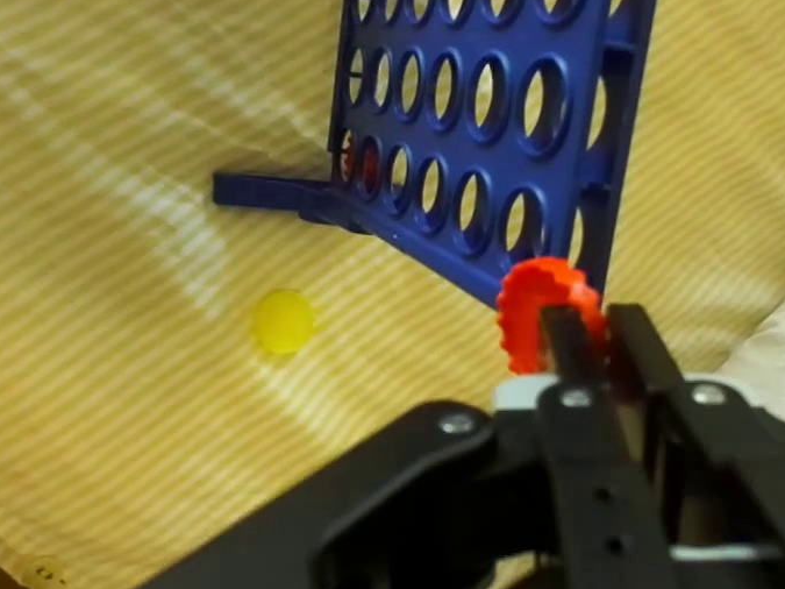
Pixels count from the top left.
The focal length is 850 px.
Does `assert z(the blue grid) >= z(the yellow circle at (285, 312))` pass, with z the distance along the camera's optical axis?
a. yes
b. no
b. no
For the yellow circle to have a smaller x coordinate than the blue grid, which way must the x-axis increase across the image: right or left?
a. left
b. right
b. right
Always grabbing the rightmost remaining item in view, which of the yellow circle or the blue grid gets picked second?
a. the blue grid
b. the yellow circle
b. the yellow circle
